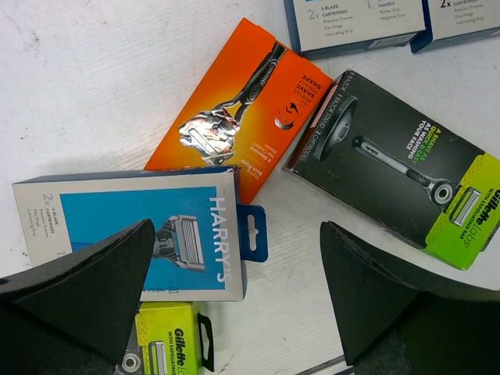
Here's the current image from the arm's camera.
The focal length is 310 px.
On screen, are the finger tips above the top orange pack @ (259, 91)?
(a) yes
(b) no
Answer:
b
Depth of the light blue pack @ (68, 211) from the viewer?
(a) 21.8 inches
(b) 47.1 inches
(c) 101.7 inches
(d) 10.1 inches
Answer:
d
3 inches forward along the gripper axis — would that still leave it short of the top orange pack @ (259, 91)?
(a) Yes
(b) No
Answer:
a
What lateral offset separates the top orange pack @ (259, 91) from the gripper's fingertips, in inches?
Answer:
0.5 inches right
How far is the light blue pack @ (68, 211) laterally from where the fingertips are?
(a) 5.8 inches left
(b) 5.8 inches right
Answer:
a
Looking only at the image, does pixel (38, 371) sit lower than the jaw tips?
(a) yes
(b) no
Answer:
a
